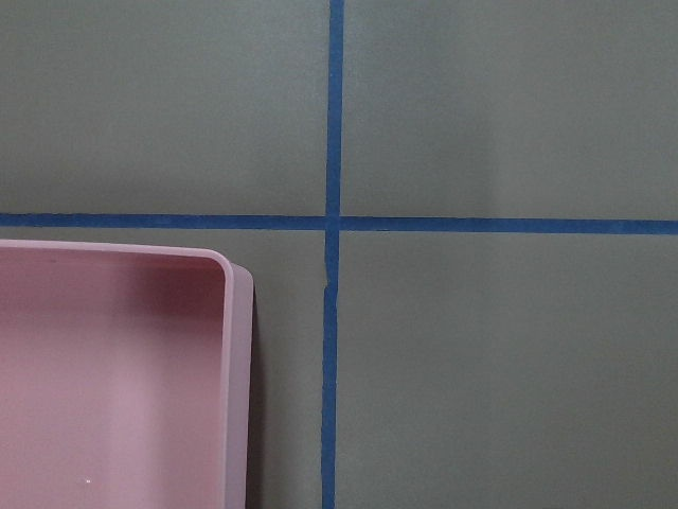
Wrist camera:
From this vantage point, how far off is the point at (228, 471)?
It's 25.5 centimeters away.
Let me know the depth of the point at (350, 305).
Looks like 34.9 centimeters.
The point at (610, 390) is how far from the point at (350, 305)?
About 19.3 centimeters, straight-line.
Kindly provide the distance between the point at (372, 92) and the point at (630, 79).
It comes to 18.5 centimeters.
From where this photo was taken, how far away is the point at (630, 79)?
35.0 centimeters or so.
